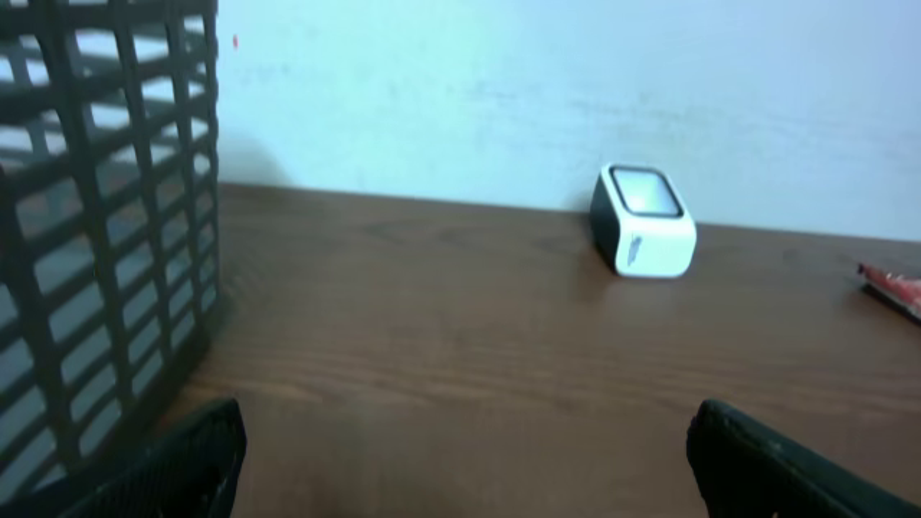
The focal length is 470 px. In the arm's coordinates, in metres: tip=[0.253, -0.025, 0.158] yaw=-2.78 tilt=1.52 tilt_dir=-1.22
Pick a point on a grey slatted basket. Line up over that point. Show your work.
Grey slatted basket: at (141, 337)
Where the gripper would land: below the image
Error right in the image ≈ -0.158 m
Error up in the image ≈ 0.126 m
Image right, in the arm's axes = (cos(yaw), sin(yaw)) = (cos(-2.78), sin(-2.78)) = (-0.935, -0.354)
Image up, in the arm's axes = (-sin(yaw), cos(yaw)) = (0.354, -0.935)
Move = error right × image right + error up × image up = -0.158 × (-0.935, -0.354) + 0.126 × (0.354, -0.935) = (0.192, -0.062) m
New position = tip + move = (0.253, -0.025) + (0.192, -0.062) = (0.445, -0.087) m
Length of the move = √(0.192² + (-0.062)²) = 0.202 m
Lined up before the move (within 0.02 m)? 0.202 ≥ 0.02, so no
